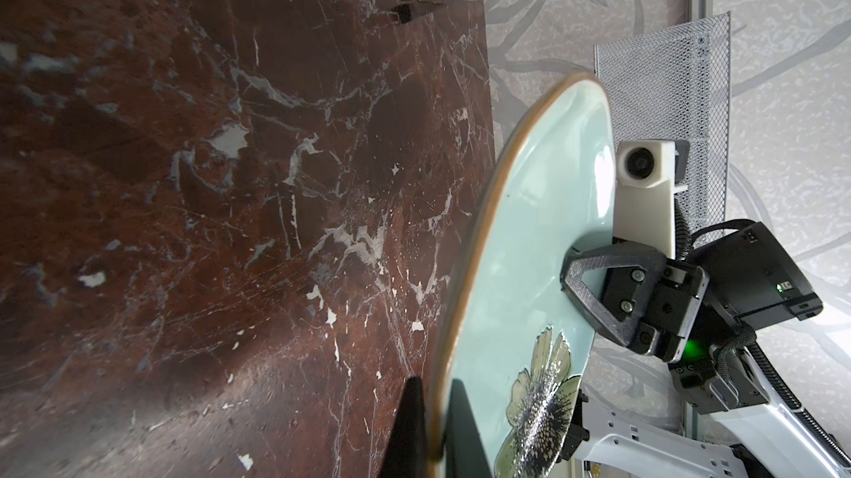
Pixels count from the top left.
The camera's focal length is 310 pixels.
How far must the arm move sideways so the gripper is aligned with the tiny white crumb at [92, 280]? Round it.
Maybe 13 centimetres to the left.
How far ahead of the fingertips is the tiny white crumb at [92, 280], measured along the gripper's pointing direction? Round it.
Around 3 centimetres to go.
